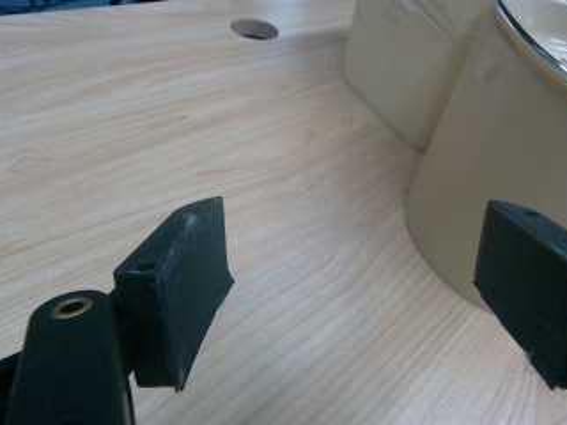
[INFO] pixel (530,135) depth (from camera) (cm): 14.9
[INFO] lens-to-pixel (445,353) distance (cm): 18.9
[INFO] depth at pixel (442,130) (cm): 21.8
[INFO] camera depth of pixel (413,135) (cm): 29.8
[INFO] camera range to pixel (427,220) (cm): 22.4
